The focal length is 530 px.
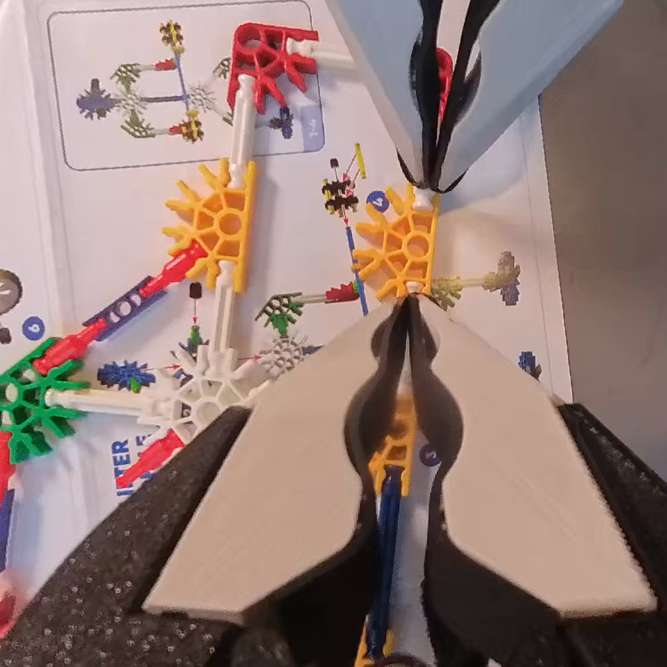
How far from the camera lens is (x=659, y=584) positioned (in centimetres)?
5.9

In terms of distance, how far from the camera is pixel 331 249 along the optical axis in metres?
0.161

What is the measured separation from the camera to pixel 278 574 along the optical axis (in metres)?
0.068

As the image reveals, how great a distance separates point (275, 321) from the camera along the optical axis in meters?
0.161

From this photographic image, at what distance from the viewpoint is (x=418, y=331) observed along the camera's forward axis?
122 millimetres

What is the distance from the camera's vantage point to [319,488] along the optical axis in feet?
0.261

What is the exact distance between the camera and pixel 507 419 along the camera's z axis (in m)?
0.089

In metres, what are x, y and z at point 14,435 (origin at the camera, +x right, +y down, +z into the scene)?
(-0.083, 0.029, 0.157)

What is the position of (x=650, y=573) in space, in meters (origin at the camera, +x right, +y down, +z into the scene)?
(0.041, 0.031, 0.061)

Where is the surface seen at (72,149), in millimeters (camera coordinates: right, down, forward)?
(-72, -51, 169)

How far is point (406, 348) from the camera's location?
146mm

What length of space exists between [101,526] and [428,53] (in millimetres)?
106

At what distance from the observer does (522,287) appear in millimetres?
155
